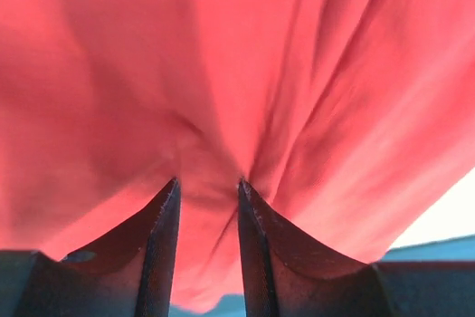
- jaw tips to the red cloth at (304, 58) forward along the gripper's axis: 2 centimeters
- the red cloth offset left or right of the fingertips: 3 centimeters to the right
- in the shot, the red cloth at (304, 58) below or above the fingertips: above
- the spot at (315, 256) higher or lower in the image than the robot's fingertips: lower
